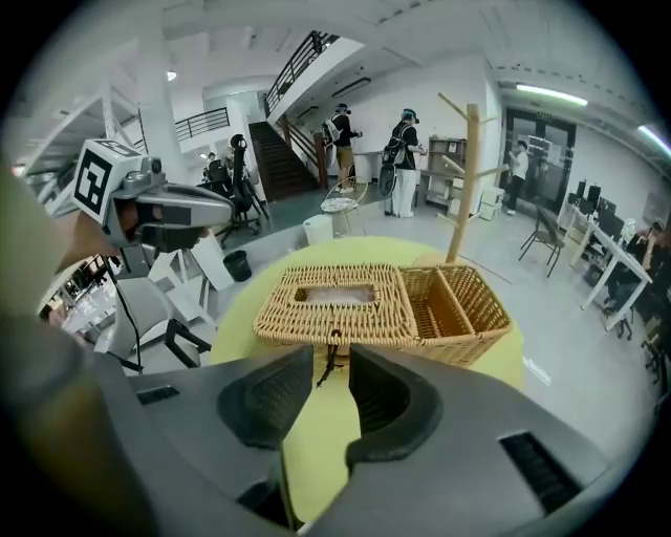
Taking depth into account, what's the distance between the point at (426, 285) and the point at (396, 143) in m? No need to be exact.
2.4

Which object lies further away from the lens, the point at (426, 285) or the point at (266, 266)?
point at (266, 266)

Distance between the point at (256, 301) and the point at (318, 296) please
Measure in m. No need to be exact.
0.2

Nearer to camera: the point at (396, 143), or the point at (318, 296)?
point at (318, 296)

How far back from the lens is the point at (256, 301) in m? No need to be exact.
0.4

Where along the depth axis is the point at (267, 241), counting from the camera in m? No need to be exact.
1.7

